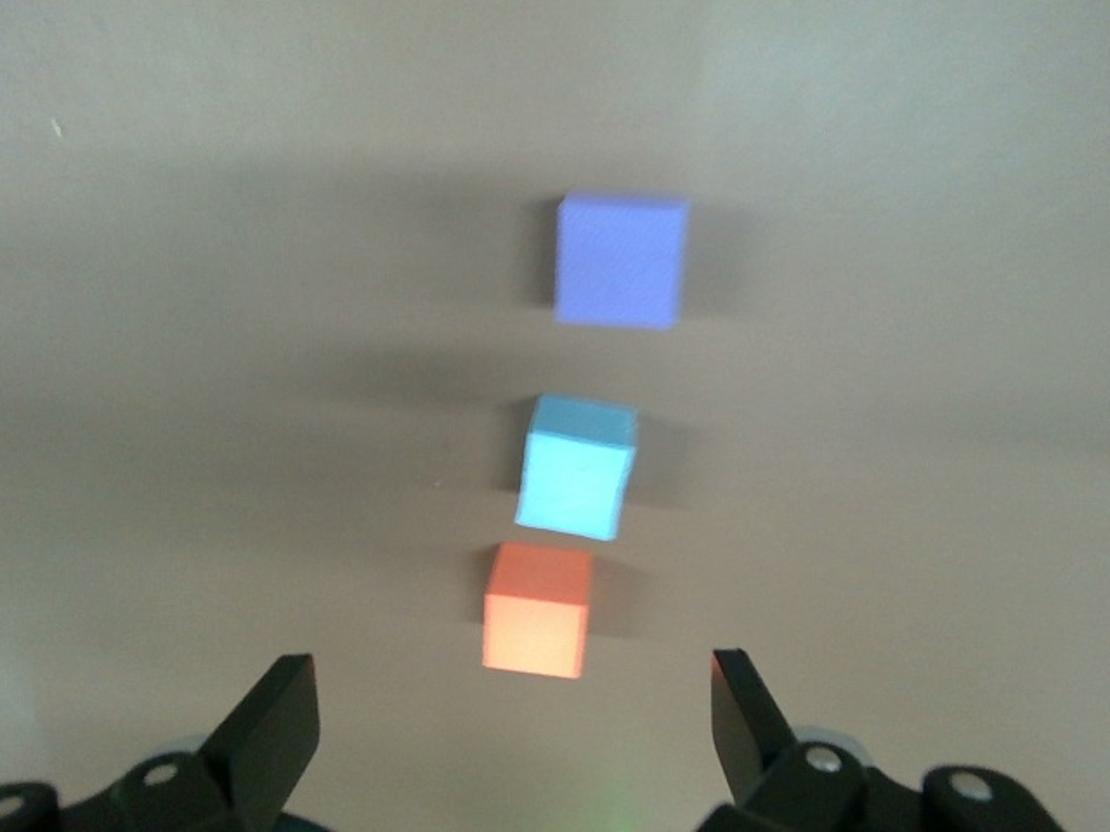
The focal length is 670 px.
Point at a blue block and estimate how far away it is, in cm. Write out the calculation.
Position in the image: (580, 451)
Opposite edges: (565, 533), (589, 401)
Span in pixels = sqrt((589 - 565)^2 + (533 - 401)^2) = 134 px
Real span ≈ 8.1 cm
Depth = focal length * real span / span in pixels = 670 * 8.1 / 134 = 40.5 cm
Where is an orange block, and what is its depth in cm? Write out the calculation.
Position in the image: (538, 597)
Opposite edges: (529, 671), (544, 547)
Span in pixels = sqrt((544 - 529)^2 + (671 - 547)^2) = 125 px
Real span ≈ 8.1 cm
Depth = focal length * real span / span in pixels = 670 * 8.1 / 125 = 43.4 cm
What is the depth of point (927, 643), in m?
0.463
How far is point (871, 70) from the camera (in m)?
0.328
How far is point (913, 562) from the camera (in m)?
0.438
